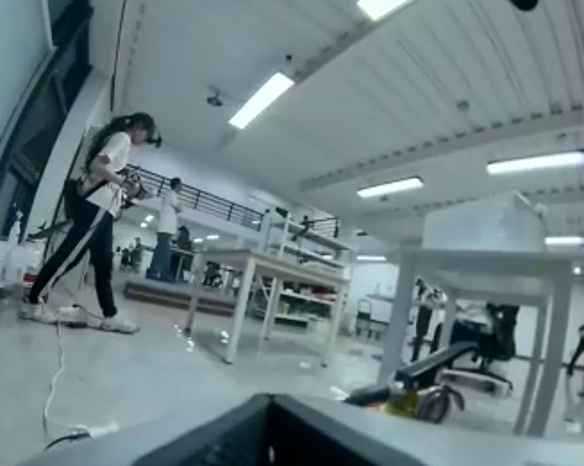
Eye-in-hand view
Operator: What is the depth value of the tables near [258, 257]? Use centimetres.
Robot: About 162.7 cm.
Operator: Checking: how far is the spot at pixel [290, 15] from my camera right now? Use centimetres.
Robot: I'd estimate 201.7 cm.
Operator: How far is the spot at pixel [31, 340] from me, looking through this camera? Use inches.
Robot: About 34.2 in.
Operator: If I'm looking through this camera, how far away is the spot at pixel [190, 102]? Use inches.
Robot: About 130.3 in.
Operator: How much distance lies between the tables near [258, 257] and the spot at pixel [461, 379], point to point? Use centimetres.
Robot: Straight line: 238.4 cm.
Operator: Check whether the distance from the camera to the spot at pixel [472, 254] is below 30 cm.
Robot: no
